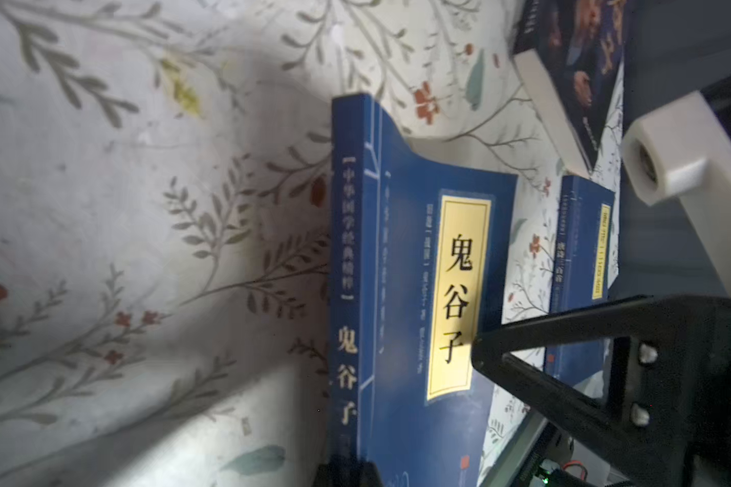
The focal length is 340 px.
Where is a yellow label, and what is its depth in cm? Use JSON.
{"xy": [464, 217], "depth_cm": 14.7}
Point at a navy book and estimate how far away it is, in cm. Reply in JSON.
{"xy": [420, 215], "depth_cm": 12.7}
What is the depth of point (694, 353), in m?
0.102
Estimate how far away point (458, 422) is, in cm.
16.4
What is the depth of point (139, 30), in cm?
9.0
